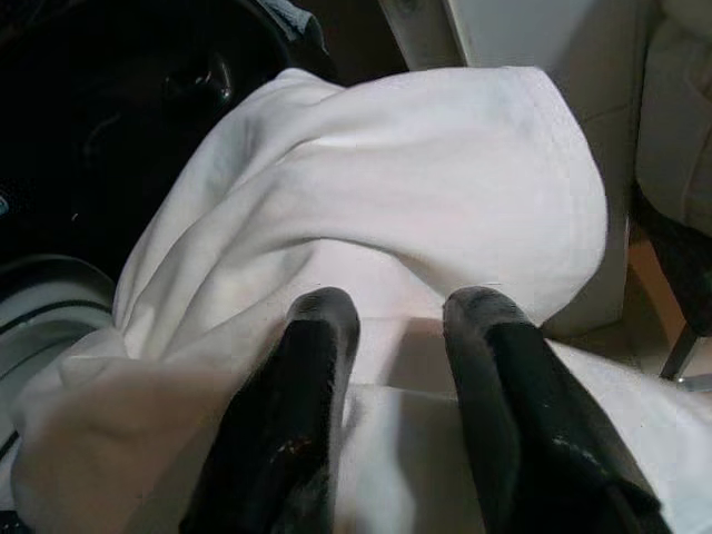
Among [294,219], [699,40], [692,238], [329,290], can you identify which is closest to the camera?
[329,290]

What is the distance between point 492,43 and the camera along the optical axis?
0.311 meters

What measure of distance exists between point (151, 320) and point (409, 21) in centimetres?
26.6

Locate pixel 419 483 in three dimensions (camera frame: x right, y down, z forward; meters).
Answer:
(0.011, 0.040, 0.084)

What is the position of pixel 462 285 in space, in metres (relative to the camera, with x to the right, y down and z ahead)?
(0.031, 0.004, 0.136)

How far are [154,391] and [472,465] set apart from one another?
81mm

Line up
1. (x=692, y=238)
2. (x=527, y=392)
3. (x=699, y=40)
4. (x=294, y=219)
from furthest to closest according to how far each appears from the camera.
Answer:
(x=692, y=238), (x=699, y=40), (x=294, y=219), (x=527, y=392)

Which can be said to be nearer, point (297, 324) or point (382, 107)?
point (297, 324)

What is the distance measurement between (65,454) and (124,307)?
83 millimetres

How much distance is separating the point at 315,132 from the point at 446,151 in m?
0.045

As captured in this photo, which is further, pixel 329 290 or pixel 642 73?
pixel 642 73

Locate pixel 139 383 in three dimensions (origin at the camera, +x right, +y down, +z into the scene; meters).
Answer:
(-0.058, 0.029, 0.116)

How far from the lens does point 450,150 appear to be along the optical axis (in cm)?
14.5

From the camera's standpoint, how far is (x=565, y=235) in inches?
5.88

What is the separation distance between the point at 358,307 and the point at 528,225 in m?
0.063

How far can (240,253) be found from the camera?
13.9cm

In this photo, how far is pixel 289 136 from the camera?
152 mm

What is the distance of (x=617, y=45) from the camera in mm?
334

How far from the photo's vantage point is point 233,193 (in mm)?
157

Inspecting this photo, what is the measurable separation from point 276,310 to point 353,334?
36 mm

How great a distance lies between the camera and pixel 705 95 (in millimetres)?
332

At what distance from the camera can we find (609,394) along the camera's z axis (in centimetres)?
9.9
